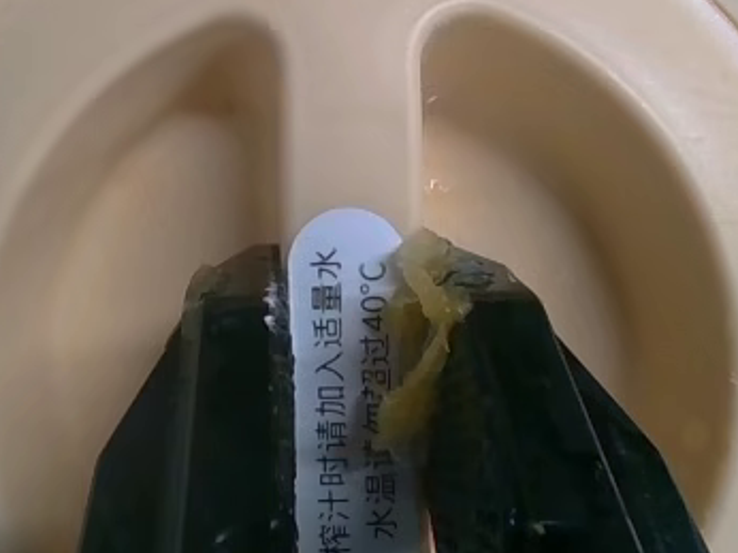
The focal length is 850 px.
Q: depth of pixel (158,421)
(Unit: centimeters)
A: 6.9 centimeters
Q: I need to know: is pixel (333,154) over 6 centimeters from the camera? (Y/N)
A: Y
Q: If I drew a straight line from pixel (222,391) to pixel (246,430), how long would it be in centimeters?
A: 0.4 centimeters
